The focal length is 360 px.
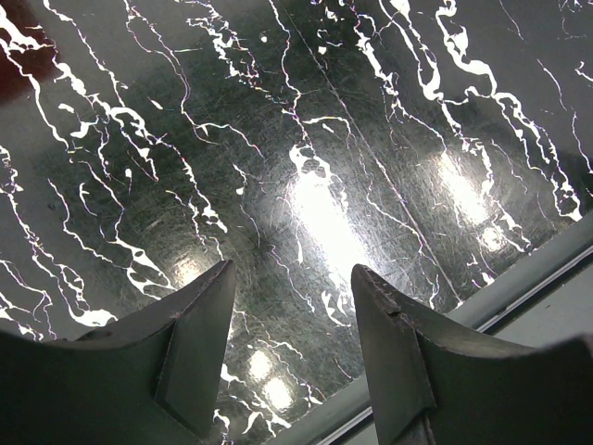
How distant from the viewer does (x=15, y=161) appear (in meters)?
0.279

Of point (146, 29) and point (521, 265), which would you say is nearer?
point (146, 29)

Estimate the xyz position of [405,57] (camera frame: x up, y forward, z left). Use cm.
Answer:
(14.5, 30.9, -9.3)

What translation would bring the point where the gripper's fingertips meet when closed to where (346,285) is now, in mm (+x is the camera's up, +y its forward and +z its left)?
(-33, 167, -44)

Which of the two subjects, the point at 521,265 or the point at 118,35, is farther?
the point at 521,265

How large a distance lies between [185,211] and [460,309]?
10.22 inches

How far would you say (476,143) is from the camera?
32.2 cm

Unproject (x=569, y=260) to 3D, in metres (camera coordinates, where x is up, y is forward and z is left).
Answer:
(-0.033, 0.345, -0.262)

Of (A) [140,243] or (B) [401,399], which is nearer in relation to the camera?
(B) [401,399]

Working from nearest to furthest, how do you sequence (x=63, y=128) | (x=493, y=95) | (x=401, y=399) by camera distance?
1. (x=401, y=399)
2. (x=63, y=128)
3. (x=493, y=95)

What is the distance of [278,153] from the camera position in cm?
30.2

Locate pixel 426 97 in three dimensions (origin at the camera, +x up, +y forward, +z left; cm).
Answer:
(11.2, 31.4, -11.3)

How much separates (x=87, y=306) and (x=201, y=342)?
242 millimetres

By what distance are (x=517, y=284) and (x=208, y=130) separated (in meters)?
0.314

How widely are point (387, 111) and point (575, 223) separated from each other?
21.3 cm

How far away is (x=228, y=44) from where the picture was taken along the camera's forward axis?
0.292 meters

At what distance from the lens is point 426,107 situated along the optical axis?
31.5cm

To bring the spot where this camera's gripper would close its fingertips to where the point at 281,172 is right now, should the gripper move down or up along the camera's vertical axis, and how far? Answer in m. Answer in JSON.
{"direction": "up", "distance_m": 0.064}

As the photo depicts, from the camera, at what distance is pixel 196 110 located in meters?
0.293

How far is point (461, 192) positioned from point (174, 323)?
30.2 cm

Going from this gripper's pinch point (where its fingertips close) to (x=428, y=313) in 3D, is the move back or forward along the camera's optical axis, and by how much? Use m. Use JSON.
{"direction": "back", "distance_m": 0.056}

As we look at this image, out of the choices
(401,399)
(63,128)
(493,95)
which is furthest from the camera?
(493,95)

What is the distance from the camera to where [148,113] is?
0.947 feet

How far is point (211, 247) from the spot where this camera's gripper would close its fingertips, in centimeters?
16.7

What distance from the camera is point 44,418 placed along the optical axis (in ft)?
0.145

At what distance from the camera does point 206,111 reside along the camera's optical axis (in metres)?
0.294

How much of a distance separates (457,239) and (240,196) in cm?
19.7
